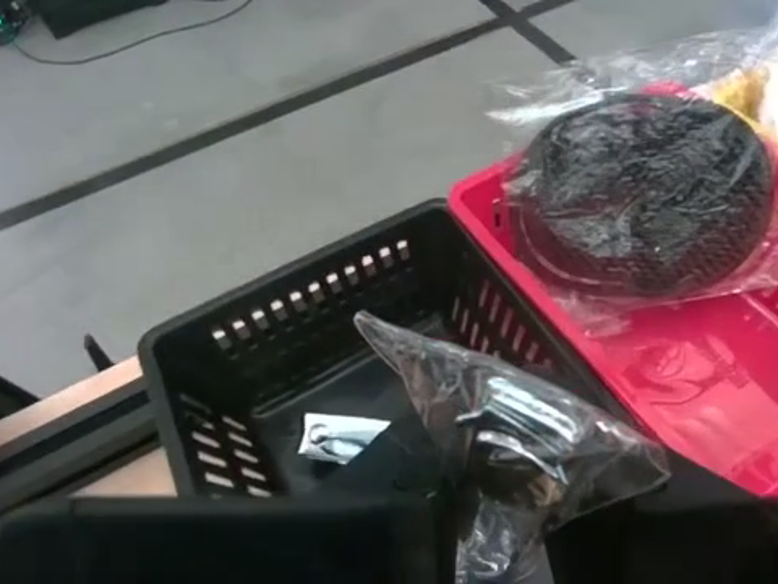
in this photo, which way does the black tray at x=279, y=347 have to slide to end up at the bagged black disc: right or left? Right.
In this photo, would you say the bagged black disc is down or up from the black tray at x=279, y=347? Up.
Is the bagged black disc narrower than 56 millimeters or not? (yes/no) No.
